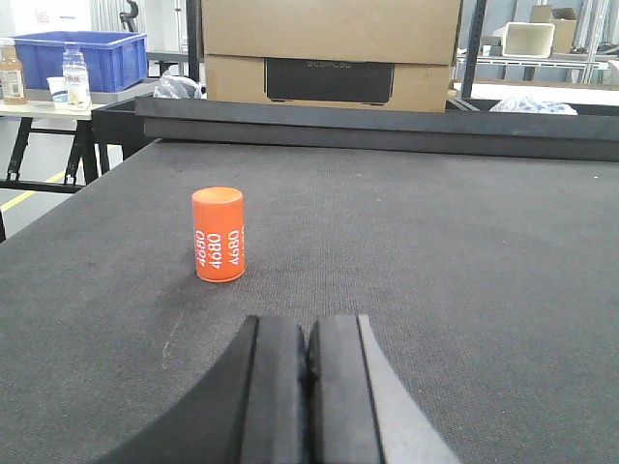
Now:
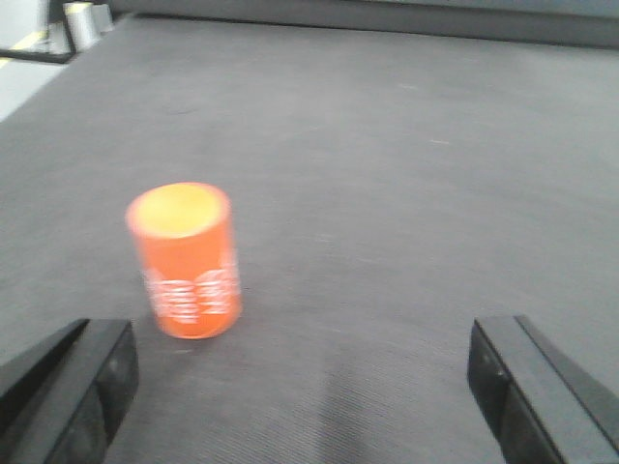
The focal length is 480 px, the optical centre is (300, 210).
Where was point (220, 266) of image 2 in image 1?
[240, 228]
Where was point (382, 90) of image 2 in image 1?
[340, 177]
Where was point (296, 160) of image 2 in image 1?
[280, 210]
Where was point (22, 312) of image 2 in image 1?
[109, 274]
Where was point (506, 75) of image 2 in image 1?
[427, 170]
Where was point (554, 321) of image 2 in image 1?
[442, 275]
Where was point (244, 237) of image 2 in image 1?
[247, 243]
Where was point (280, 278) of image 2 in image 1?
[271, 259]
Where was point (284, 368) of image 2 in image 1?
[275, 293]
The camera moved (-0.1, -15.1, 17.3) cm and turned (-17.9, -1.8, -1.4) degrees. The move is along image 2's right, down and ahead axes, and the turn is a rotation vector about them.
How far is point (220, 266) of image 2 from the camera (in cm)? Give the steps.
In image 1: (240, 228)
Lens distortion: small
Corrected for the turn = (240, 228) rotated by (17.9, 1.8, 1.4) degrees = (255, 73)
Shift in y = 73 - 266 = -193 px
Pixels from centre = 73 - 210 = -137 px
Depth = (focal length * move down - pixels from centre * move ahead) / shift = (480 * (-15.1) - (-137) * 17.3) / (-193) = (-7248 - (-2370.1)) / (-193) = -4877.9 / (-193) = 25.3 cm
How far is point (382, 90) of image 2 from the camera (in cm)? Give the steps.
In image 1: (340, 177)
Lens distortion: small
Corrected for the turn = (340, 177) rotated by (17.9, 1.8, 1.4) degrees = (362, 19)
Shift in y = 19 - 90 = -71 px
Pixels from centre = 19 - 210 = -191 px
Depth = (focal length * move down - pixels from centre * move ahead) / shift = (480 * (-15.1) - (-191) * 17.3) / (-71) = (-7248 - (-3304.3)) / (-71) = -3943.7 / (-71) = 55.5 cm
